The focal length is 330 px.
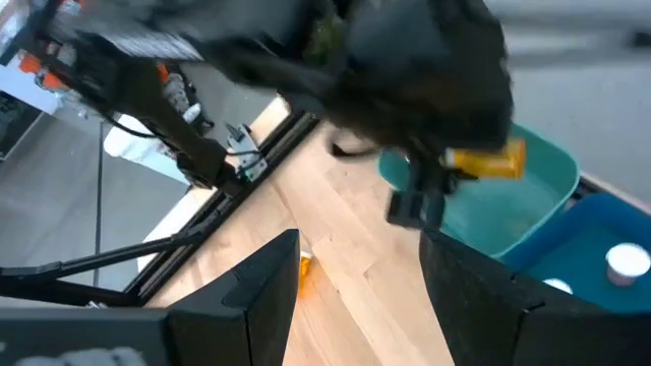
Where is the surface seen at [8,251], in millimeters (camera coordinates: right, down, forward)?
(-3829, 801, 3919)

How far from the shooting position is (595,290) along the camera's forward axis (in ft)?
1.066

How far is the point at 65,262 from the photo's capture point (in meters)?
0.599

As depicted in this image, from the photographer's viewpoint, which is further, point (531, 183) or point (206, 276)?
point (206, 276)

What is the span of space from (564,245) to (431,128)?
239 mm

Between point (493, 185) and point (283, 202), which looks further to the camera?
point (283, 202)

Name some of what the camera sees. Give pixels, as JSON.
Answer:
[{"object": "held bottle", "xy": [486, 161]}]

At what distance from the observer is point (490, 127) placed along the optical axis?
8.89 inches

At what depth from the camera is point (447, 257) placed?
0.085 m

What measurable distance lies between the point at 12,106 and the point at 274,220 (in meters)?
5.777

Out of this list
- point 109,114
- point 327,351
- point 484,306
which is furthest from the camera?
point 327,351

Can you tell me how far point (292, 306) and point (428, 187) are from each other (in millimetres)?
213

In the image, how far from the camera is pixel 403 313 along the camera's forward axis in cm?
41.9

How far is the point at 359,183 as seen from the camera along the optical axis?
0.548m

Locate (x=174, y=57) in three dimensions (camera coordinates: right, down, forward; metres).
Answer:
(-0.115, -0.096, 0.246)

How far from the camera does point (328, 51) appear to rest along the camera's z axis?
19.6 cm

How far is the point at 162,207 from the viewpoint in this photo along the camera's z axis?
2.526 m

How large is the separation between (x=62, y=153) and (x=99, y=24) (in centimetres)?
548.9
